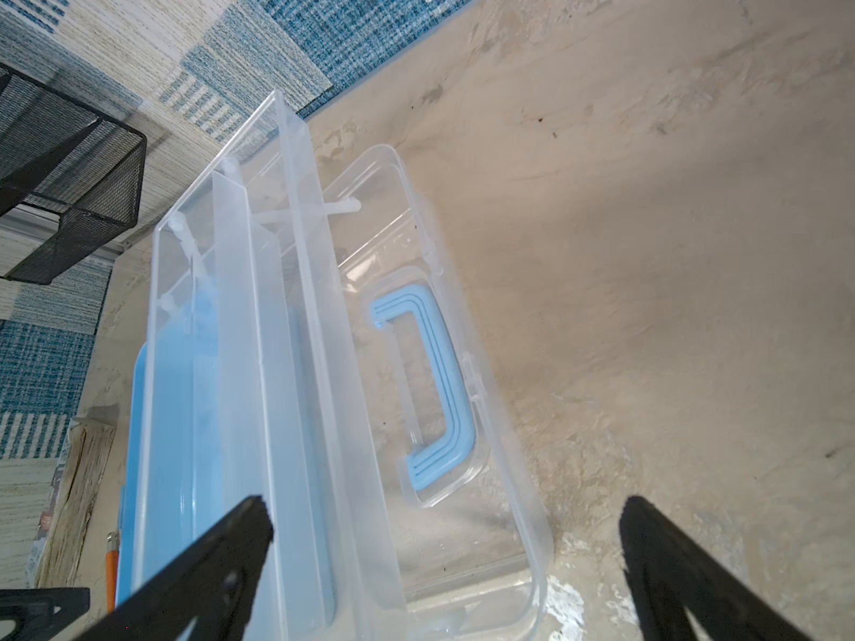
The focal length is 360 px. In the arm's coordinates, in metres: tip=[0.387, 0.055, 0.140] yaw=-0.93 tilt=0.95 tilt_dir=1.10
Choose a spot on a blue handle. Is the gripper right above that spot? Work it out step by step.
Blue handle: pixel (432, 383)
Spot straight below the gripper: (563, 487)
Error right in the picture ≈ -0.082 m
Error up in the picture ≈ 0.060 m
Picture right, in the arm's axes = (cos(yaw), sin(yaw)) = (cos(-0.93), sin(-0.93)) = (0.598, -0.802)
Picture up, in the arm's axes = (-sin(yaw), cos(yaw)) = (0.802, 0.598)
Move = error right × picture right + error up × picture up = -0.082 × (0.598, -0.802) + 0.060 × (0.802, 0.598) = (-0.001, 0.102) m
New position = tip + move = (0.387, 0.055) + (-0.001, 0.102) = (0.386, 0.157) m
Distance to move = √((-0.001)² + 0.102²) = 0.102 m
Lined up (within 0.02 m)? 0.102 ≥ 0.02, so no
